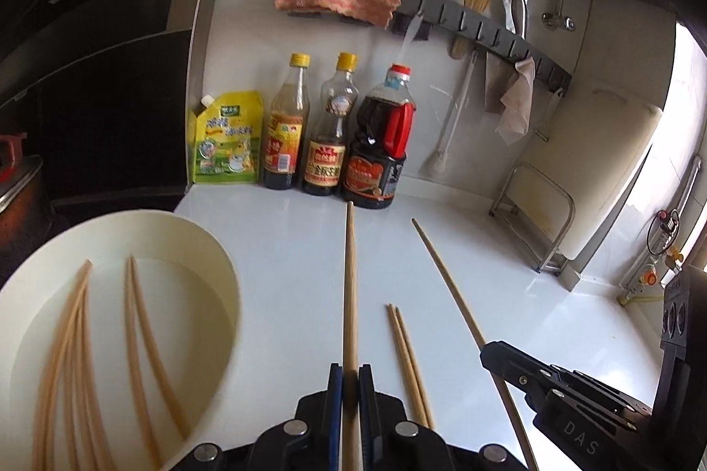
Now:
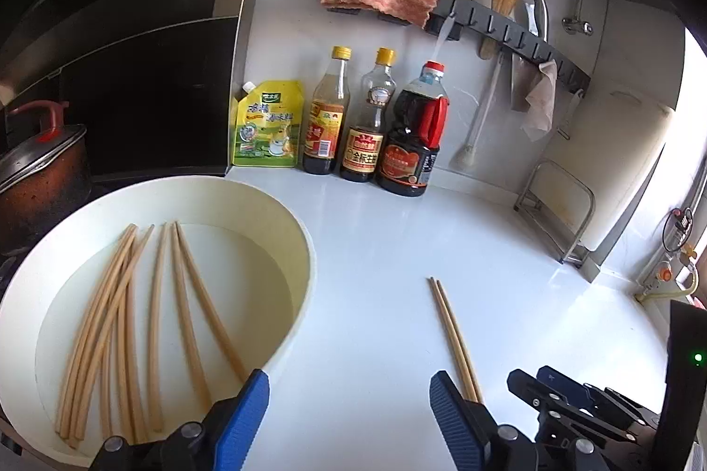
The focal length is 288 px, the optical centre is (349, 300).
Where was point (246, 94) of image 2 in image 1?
[205, 108]
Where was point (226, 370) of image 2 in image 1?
[167, 419]
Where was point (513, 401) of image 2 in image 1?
[474, 437]
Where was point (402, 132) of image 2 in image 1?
[365, 142]
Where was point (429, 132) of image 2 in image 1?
[394, 140]
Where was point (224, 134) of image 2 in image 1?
[181, 153]
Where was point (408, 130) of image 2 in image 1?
[371, 140]
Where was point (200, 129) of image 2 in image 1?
[158, 149]
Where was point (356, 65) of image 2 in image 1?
[317, 72]
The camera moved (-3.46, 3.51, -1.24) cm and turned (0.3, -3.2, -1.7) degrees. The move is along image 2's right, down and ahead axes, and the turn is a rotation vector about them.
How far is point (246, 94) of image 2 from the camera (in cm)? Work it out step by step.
Match in image 1: (205, 108)
Lens distortion: too large to triangulate
Depth ≈ 41.2 cm
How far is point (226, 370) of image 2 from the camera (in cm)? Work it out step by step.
Match in image 1: (167, 419)
Lens distortion: too large to triangulate
Depth ≈ 18.3 cm
